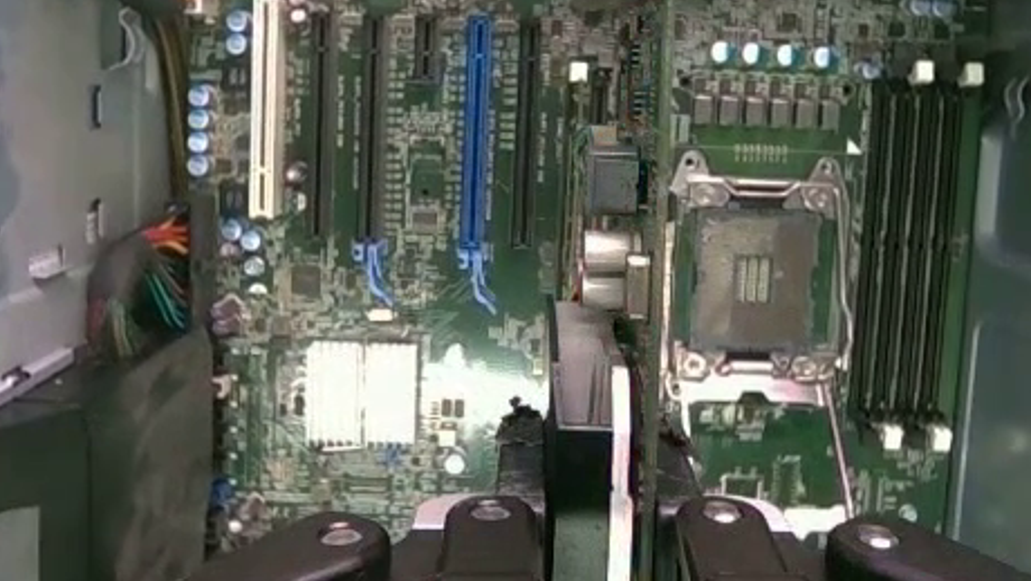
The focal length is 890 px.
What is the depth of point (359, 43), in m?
0.350
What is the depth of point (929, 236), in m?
0.362
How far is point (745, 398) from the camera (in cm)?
35.8
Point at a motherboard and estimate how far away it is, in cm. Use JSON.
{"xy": [725, 158], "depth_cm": 35.8}
